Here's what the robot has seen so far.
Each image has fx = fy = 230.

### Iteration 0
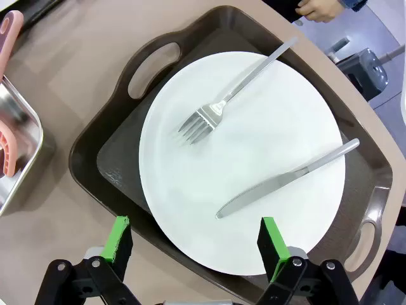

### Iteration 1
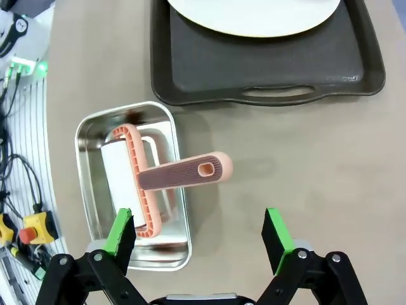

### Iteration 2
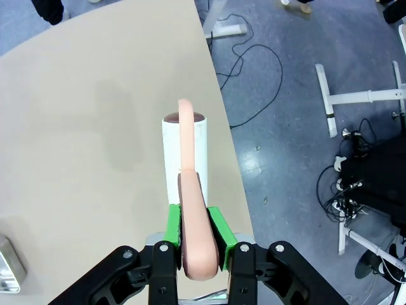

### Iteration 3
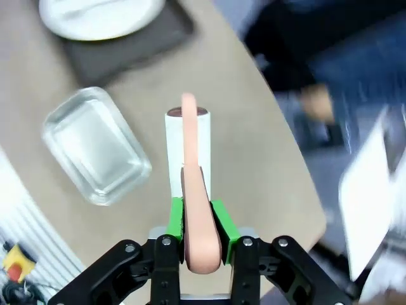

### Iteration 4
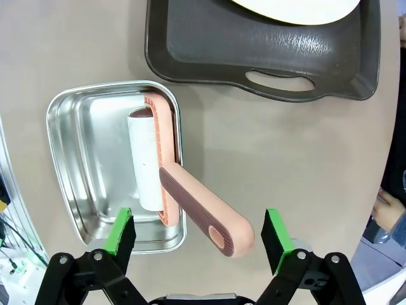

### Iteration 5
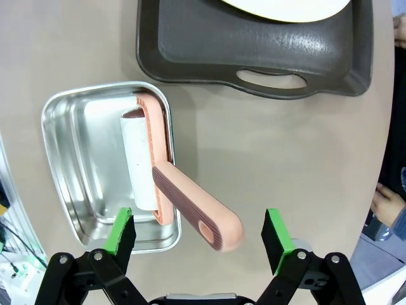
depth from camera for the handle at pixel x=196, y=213 About 14.1cm.
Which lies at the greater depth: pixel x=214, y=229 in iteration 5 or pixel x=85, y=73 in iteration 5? It would be pixel x=85, y=73 in iteration 5.
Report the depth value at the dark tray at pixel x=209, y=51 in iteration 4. Its depth is about 22.3cm.
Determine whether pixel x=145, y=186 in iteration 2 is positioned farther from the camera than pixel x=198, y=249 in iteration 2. Yes
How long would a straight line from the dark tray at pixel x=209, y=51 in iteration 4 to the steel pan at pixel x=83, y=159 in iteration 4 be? They're about 18.6cm apart.
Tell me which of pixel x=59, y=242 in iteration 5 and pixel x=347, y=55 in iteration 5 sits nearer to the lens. That would be pixel x=347, y=55 in iteration 5.
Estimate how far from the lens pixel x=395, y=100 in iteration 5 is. That's 32.7cm.
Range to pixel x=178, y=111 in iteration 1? 27.8cm.
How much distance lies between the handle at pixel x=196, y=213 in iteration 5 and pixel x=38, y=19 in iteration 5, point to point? Estimated: 27.8cm.
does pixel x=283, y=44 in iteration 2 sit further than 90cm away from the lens Yes
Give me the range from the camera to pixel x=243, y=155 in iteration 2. 135.7cm, roughly.
